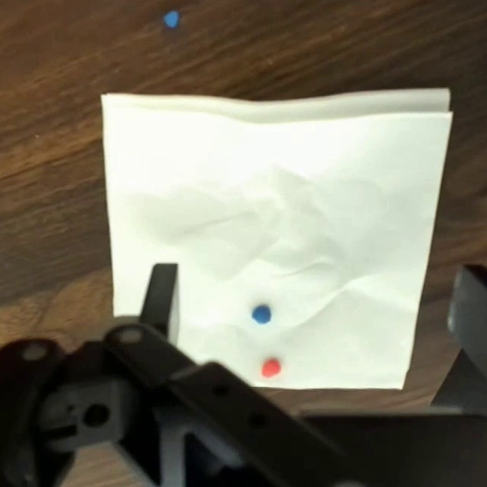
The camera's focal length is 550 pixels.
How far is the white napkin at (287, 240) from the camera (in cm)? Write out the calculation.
Real size ≈ 12.2 cm
Edges: (111, 243), (430, 238)
Size in pixels = √((430 − 111)² + (243 − 238)²) = 319 px
Distance from the camera = focal length × real size ÷ size in pixels = 550 × 12.2 ÷ 319 = 21.0 cm
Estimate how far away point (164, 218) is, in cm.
20.8
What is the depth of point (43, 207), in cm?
20.7
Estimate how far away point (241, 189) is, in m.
0.202
